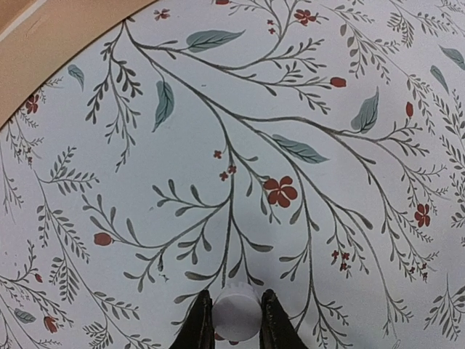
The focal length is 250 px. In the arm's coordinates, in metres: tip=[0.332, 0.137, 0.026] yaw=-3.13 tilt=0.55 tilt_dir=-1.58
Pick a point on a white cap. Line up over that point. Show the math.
White cap: pixel (236, 312)
Spot straight below the gripper: (236, 299)
Gap right in the picture ≈ 0.000 m
Gap up in the picture ≈ 0.000 m
Picture right, in the arm's axes = (cos(yaw), sin(yaw)) = (cos(-3.13), sin(-3.13)) = (-1.000, -0.012)
Picture up, in the arm's axes = (-sin(yaw), cos(yaw)) = (0.012, -1.000)
Move = gap right × picture right + gap up × picture up = 0.000 × (-1.000, -0.012) + 0.000 × (0.012, -1.000) = (0.000, 0.000) m
Goal = tip + move = (0.332, 0.137) + (0.000, 0.000) = (0.332, 0.137) m
Distance to move = √(0.000² + 0.000²) = 0.000 m
Lined up before moving (within 0.02 m)? 0.000 < 0.02, so yes
